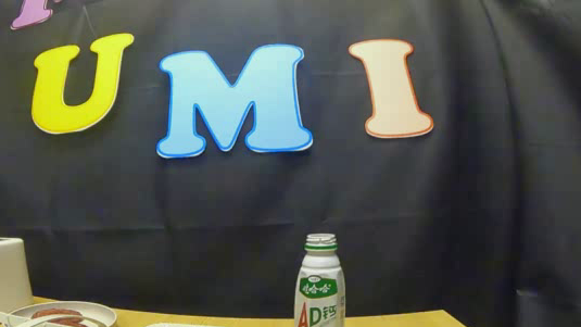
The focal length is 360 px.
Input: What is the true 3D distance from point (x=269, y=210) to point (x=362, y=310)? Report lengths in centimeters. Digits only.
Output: 32.2
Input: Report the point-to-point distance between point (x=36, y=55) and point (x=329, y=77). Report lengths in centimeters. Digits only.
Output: 80.9
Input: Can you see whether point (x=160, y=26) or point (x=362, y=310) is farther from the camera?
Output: point (x=160, y=26)
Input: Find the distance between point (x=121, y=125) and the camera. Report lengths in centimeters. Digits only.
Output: 76.0
